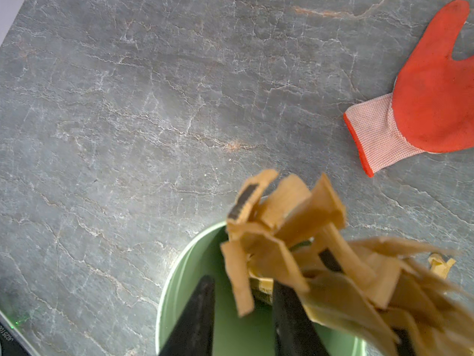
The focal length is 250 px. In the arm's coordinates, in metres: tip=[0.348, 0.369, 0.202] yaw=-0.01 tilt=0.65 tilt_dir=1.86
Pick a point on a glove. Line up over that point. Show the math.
Glove: pixel (456, 105)
Going straight down, the gripper lands at: (279, 225)
Error right in the picture ≈ 0.169 m
Error up in the picture ≈ 0.111 m
Picture right, in the arm's axes = (cos(yaw), sin(yaw)) = (cos(-0.01), sin(-0.01)) = (1.000, -0.010)
Picture up, in the arm's axes = (-sin(yaw), cos(yaw)) = (0.010, 1.000)
Move = error right · picture right + error up · picture up = 0.169 · (1.000, -0.010) + 0.111 · (0.010, 1.000) = (0.170, 0.109) m
Target = tip + move = (0.348, 0.369) + (0.170, 0.109) = (0.518, 0.478) m
Length of the move = √(0.170² + 0.109²) = 0.202 m
Already lined up (within 0.02 m)? 0.202 ≥ 0.02, so no
